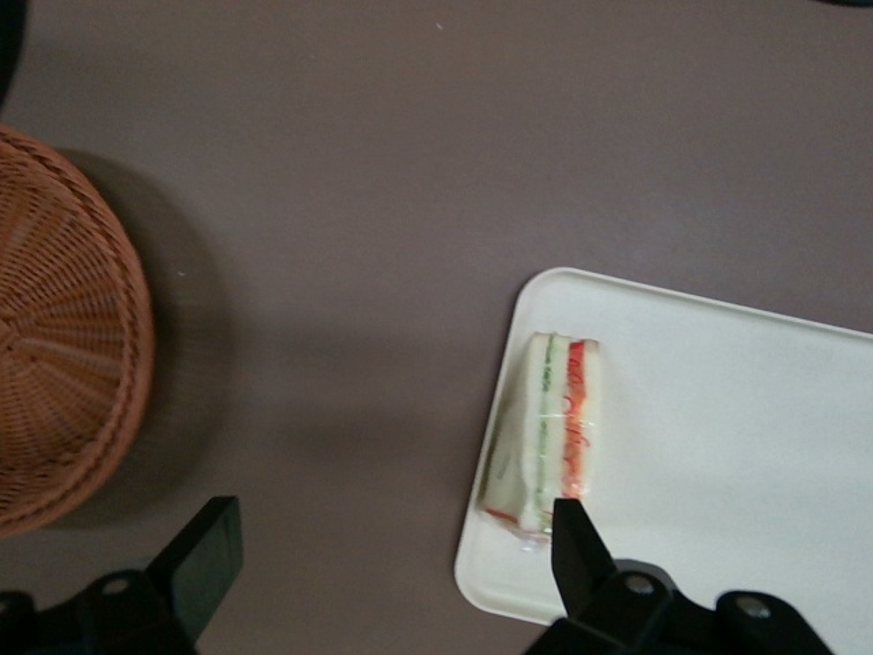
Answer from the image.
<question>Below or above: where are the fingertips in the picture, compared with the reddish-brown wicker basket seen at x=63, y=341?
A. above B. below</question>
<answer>B. below</answer>
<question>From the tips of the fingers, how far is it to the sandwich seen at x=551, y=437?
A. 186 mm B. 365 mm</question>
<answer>A. 186 mm</answer>
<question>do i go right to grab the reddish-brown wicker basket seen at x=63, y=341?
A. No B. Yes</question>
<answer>A. No</answer>
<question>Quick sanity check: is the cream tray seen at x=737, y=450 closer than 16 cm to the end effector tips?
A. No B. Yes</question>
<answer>A. No</answer>
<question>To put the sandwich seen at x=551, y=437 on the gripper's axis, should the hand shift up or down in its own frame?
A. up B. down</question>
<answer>B. down</answer>
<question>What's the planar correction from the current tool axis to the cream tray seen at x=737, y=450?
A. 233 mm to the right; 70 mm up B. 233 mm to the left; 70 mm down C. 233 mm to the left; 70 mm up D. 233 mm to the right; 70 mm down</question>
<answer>D. 233 mm to the right; 70 mm down</answer>
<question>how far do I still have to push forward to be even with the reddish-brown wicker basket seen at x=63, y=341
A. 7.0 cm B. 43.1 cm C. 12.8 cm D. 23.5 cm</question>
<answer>D. 23.5 cm</answer>
